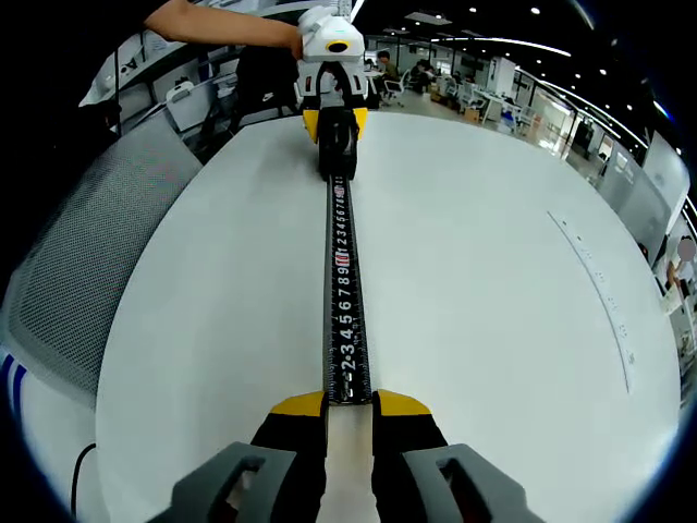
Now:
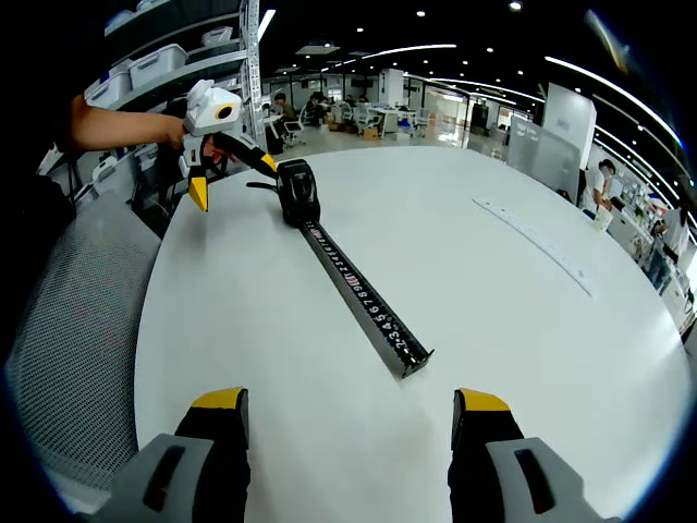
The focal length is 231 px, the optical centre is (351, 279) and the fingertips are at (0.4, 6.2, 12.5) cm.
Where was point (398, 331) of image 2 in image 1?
[354, 347]
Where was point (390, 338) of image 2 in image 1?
[341, 350]
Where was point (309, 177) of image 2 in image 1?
[349, 127]
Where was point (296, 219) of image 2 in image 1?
[325, 171]
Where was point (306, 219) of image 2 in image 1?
[336, 173]
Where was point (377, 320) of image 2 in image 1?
[339, 321]
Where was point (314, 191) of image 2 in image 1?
[352, 144]
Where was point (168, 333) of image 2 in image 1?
[163, 260]
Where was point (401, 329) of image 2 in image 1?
[360, 346]
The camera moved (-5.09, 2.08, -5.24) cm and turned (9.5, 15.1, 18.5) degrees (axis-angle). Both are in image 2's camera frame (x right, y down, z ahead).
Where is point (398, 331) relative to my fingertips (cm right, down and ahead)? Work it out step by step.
In image 1: (354, 347)
Lens distortion: small
Corrected for the turn = (354, 347) rotated by (-9.5, -15.1, -18.5) degrees = (321, 398)
Shift in x = 321 - 398 = -77 px
Pixels from centre = 321 - 351 = -30 px
Depth = (focal length × move right - pixels from centre × move ahead) / shift = (231 × (-5.09) - (-30) × (-5.24)) / (-77) = (-1175.79 - 157.2) / (-77) = -1332.99 / (-77) = 17.3 cm
Right of the camera ≈ 3.6 cm
Down from the camera ≈ 4.1 cm
Offset = (right, down, depth) - fingertips = (3.6, 4.1, 17.3) - (0.4, 6.2, 12.5) = (3.2, -2.1, 4.8) cm
Between the fingers? no
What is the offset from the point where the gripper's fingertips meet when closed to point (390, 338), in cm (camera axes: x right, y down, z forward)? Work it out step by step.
In image 1: (341, 350)
Lens distortion: small
Corrected for the turn = (341, 350) rotated by (-9.5, -15.1, -18.5) degrees = (309, 407)
Shift in x = 309 - 390 = -81 px
Pixels from centre = 309 - 351 = -42 px
Depth = (focal length × move right - pixels from centre × move ahead) / shift = (231 × (-5.09) - (-42) × (-5.24)) / (-81) = (-1175.79 - 220.08) / (-81) = -1395.87 / (-81) = 17.2 cm
Right of the camera ≈ 3.0 cm
Down from the camera ≈ 4.6 cm
Offset = (right, down, depth) - fingertips = (3.0, 4.6, 17.2) - (0.4, 6.2, 12.5) = (2.6, -1.6, 4.7) cm
Between the fingers? no
